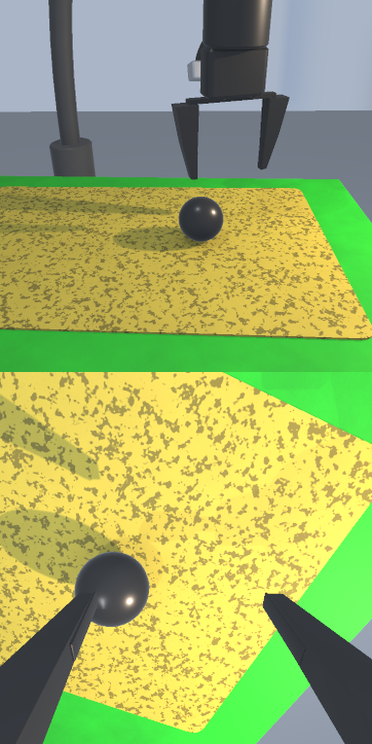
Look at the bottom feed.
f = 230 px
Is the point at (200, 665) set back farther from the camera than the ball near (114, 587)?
yes
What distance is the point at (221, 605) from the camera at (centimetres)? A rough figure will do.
About 22 cm from the camera.
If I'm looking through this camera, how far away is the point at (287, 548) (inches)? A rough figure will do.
8 in.
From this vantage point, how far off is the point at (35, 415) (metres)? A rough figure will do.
I'd say 0.14 m.
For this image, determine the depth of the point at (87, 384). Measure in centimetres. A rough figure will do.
14 cm from the camera.
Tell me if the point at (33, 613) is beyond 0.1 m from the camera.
yes
